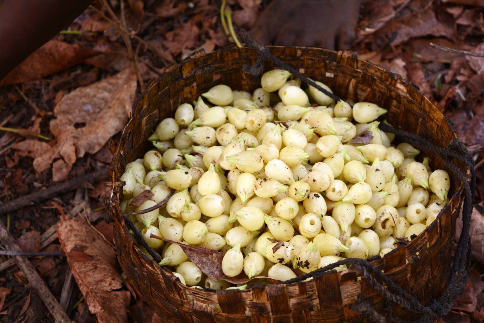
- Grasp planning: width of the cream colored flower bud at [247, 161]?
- I'd estimate 10 millimetres.
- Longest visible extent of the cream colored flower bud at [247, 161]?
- It's about 18 millimetres long.
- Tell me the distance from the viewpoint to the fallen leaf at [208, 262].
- The fallen leaf at [208, 262] sits about 319 millimetres away.
